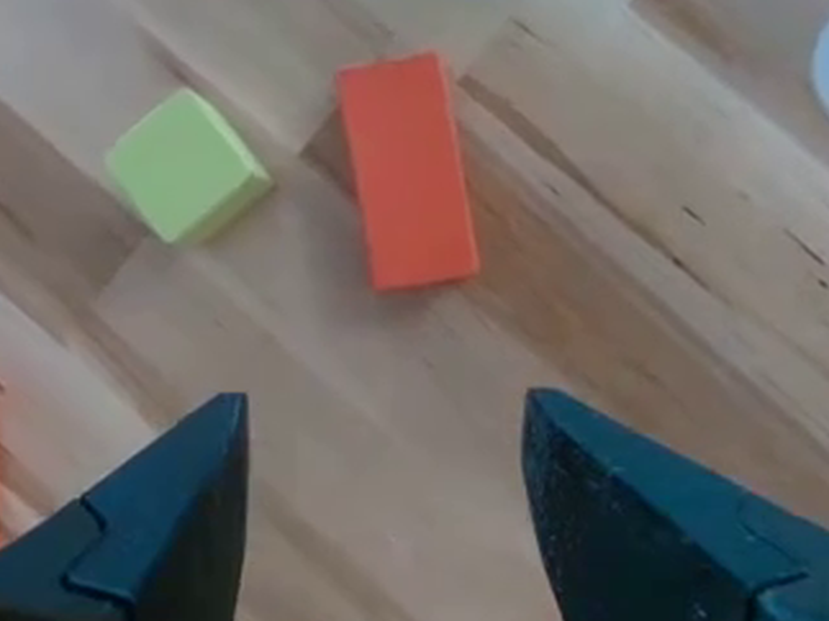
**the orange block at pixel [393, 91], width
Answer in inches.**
Maybe 1.1 in.

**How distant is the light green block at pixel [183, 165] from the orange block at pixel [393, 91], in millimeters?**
They're about 60 mm apart.

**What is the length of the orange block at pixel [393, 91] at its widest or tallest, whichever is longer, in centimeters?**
That's around 6.0 cm.

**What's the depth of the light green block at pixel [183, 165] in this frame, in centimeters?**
Roughly 21.4 cm from the viewpoint.

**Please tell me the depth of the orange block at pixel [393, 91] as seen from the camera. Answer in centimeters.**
Close to 22.3 cm.

